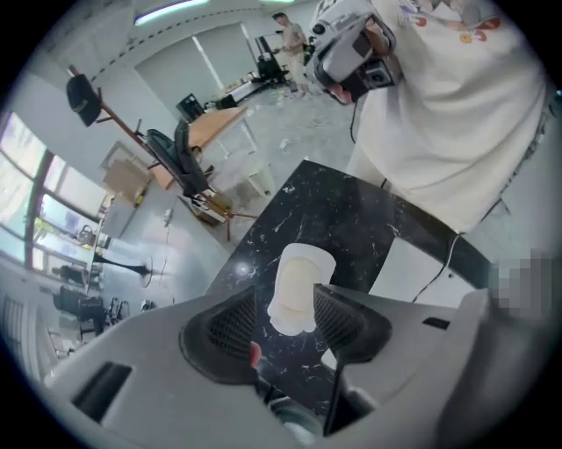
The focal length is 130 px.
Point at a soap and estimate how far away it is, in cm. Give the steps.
Location: (297, 283)
Endpoints: (288, 308), (307, 259)
Size in pixels = sqrt((307 - 288)^2 + (308 - 259)^2) = 53 px
True size ≈ 8.6 cm
Depth = focal length * true size / size in pixels = 130 * 8.6 / 53 = 21.1 cm
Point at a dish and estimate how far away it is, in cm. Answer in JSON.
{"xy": [297, 324], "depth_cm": 18.1}
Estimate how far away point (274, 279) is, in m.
0.26
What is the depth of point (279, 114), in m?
2.06
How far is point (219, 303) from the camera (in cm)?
6.3
